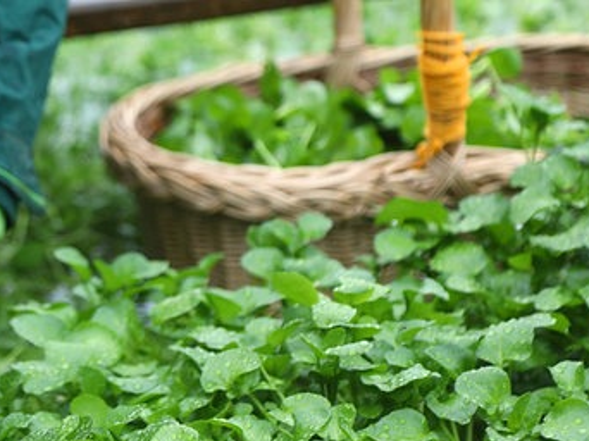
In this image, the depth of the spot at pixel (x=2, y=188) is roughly 169.4 centimetres.
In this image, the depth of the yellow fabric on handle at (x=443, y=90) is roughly 175.7 centimetres.
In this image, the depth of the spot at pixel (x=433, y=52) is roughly 175.4 centimetres.
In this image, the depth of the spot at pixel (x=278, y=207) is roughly 180.0 centimetres.
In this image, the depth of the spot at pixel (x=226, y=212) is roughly 183.4 centimetres.
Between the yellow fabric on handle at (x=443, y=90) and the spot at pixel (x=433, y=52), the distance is 3.2 centimetres.
